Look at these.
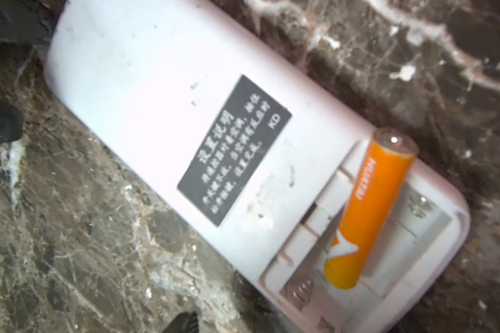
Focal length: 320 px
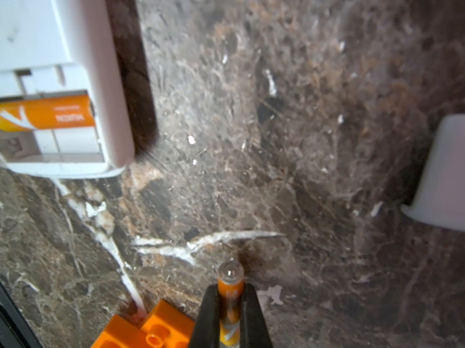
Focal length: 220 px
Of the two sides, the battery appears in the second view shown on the left.
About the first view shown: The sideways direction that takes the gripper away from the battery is left.
